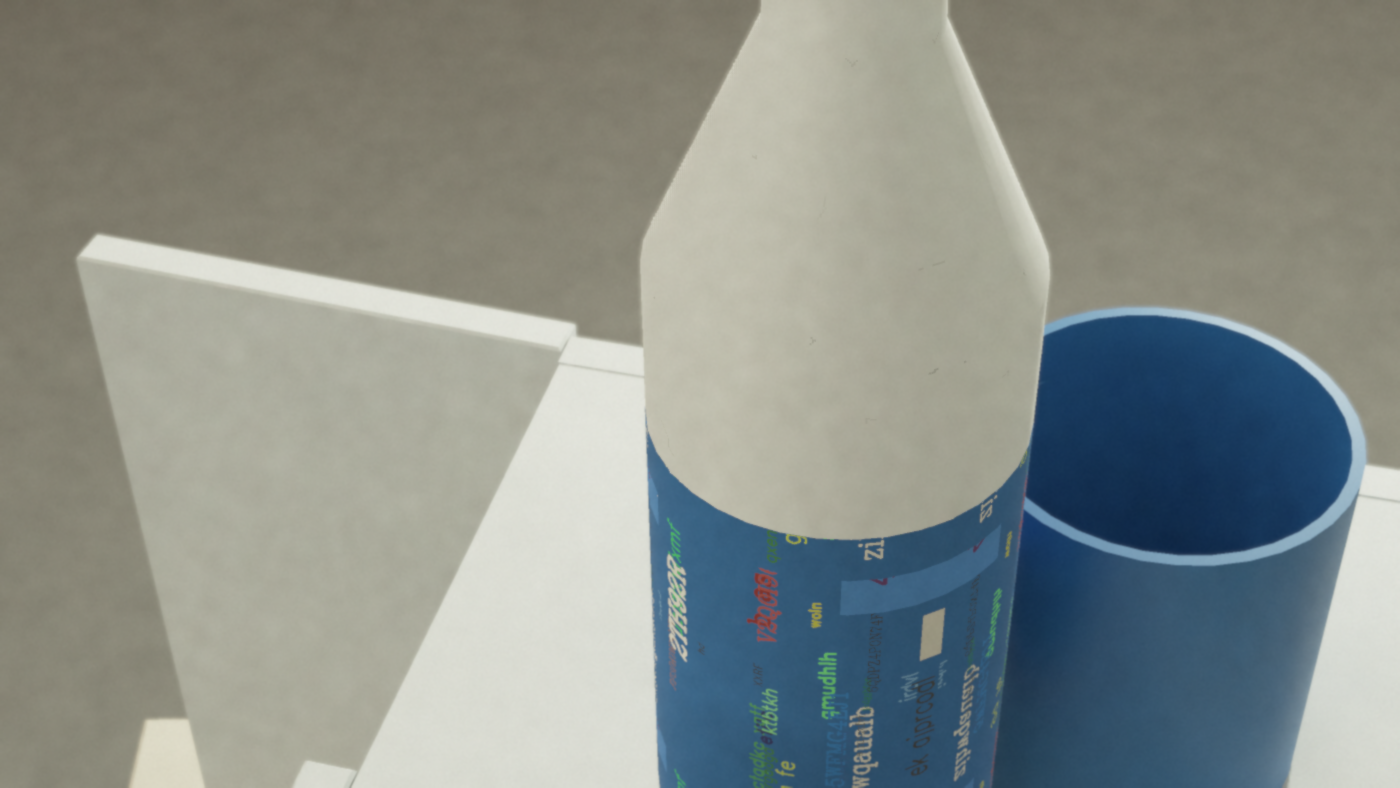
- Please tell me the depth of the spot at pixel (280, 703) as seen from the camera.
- Roughly 84.7cm
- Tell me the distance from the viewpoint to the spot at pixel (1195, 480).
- Roughly 56.5cm
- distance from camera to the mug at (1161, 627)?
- Roughly 48.4cm
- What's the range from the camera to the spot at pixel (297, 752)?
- Roughly 86.4cm
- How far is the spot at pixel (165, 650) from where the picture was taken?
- Roughly 201.5cm
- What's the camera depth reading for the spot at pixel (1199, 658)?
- Roughly 49.0cm
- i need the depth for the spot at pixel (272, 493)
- Roughly 76.9cm
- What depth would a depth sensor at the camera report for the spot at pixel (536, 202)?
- Roughly 254.0cm
